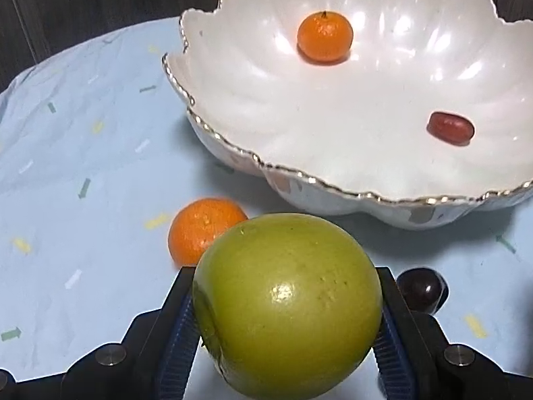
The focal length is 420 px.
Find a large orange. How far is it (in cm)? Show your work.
Location: (204, 219)
Endpoints: (170, 254), (230, 199)
Size in pixels = √((230 − 170)² + (254 − 199)²) = 81 px
Physical size ≈ 4.1 cm
Distance = focal length × physical size ÷ size in pixels = 420 × 4.1 ÷ 81 = 21.3 cm
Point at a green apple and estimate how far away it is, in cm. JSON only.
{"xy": [287, 295], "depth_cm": 8.1}
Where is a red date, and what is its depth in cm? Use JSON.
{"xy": [451, 128], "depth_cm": 26.5}
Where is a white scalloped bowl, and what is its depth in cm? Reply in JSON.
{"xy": [339, 137], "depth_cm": 28.1}
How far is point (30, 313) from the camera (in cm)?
19.3
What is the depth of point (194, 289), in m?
0.095
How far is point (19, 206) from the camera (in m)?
0.245
